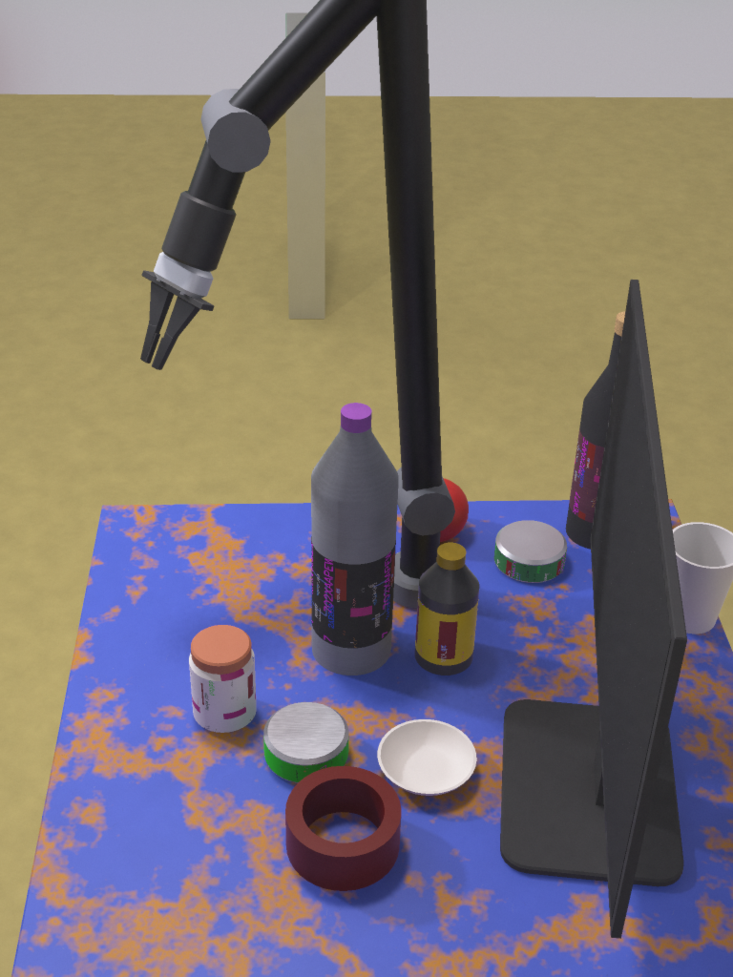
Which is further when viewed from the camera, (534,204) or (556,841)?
(534,204)

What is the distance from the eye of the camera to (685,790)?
129.8 centimetres

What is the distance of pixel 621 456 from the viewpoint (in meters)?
1.20

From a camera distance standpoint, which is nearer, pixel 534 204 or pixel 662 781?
pixel 662 781

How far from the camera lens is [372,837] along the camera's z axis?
118.3cm

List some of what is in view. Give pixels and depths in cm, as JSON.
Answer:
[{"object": "can", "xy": [530, 551], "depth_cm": 154.4}, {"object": "cup", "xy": [700, 579], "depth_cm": 142.8}]

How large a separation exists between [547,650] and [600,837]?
10.56 inches

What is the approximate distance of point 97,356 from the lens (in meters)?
3.80

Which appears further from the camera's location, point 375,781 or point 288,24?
point 288,24

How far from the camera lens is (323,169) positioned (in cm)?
372.8

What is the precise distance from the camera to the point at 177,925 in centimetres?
115.9

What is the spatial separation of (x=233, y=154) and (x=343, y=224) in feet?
11.20

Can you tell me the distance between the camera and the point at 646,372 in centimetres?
110.7

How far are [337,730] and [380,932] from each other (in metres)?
0.22

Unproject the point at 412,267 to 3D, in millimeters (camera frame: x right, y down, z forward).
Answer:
(45, -213, 1265)

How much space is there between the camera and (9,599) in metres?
2.93

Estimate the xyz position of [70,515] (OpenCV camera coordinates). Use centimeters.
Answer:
(-71.9, 6.6, 318.3)

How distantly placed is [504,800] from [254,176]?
394.7cm
